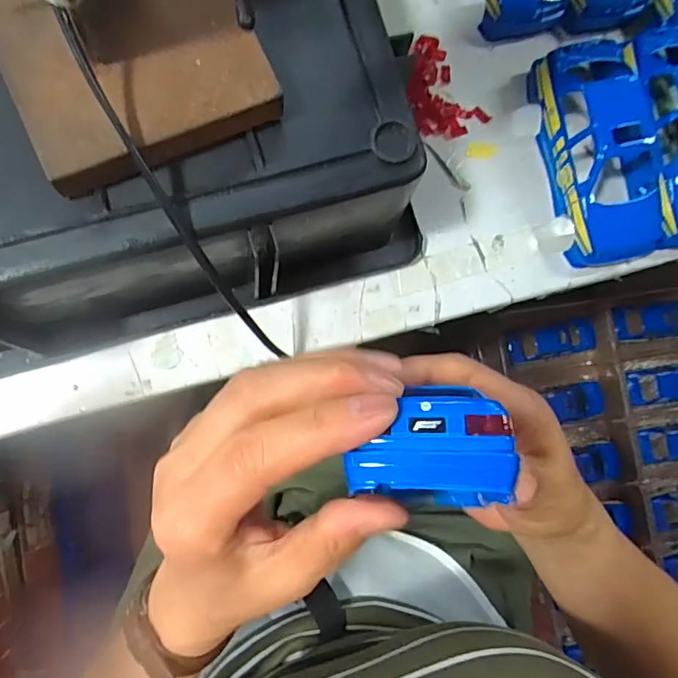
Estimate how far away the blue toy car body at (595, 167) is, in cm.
31.0
